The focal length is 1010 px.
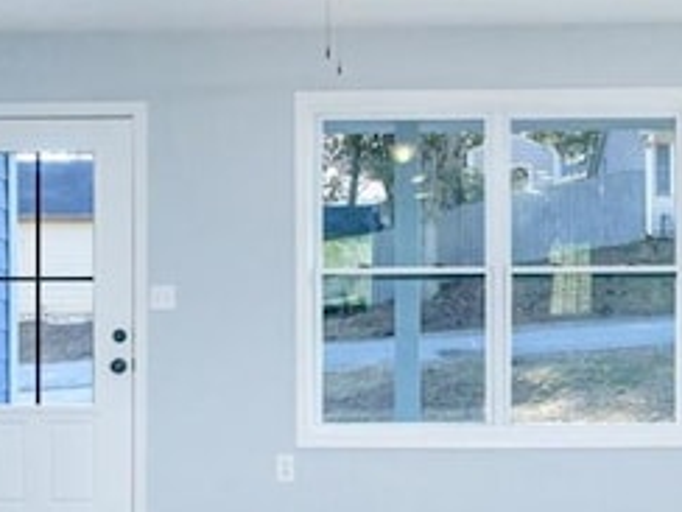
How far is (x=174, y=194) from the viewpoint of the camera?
4.97 m

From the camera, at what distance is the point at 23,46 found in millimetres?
5090

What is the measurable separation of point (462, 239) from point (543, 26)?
1077 millimetres

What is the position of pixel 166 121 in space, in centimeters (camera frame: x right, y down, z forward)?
(-83, -64, 500)

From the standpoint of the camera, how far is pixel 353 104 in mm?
4914

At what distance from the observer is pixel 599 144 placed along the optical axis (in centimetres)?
486

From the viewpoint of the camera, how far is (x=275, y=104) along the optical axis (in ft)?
16.2

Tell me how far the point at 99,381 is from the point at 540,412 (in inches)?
84.1

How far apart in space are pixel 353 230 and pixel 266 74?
0.86 m

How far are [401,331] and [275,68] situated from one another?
55.3 inches

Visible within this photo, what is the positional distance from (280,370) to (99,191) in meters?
1.23

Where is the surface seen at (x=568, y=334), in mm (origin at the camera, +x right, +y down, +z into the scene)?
(1119, 385, 4861)

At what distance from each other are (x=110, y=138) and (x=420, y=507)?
2.32 metres

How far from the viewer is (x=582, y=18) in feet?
15.2

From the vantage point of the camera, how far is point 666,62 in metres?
4.74

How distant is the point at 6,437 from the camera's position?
501 cm

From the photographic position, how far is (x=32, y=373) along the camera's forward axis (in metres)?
5.03

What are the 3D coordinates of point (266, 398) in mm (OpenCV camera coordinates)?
(-345, 686, 4866)
